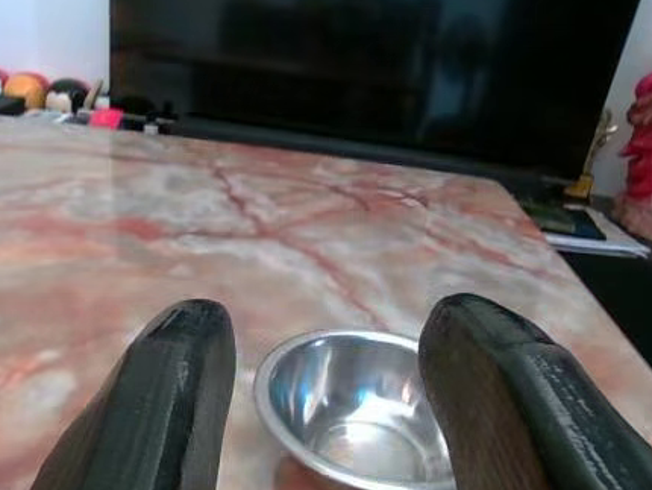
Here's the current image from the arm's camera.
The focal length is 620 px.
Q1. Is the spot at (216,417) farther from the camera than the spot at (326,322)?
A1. Nope

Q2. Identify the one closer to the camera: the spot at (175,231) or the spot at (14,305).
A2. The spot at (14,305)

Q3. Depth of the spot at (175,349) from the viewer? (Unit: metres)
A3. 0.07 metres

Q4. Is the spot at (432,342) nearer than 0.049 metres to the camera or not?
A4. Nope

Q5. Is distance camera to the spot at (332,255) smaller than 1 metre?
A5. Yep

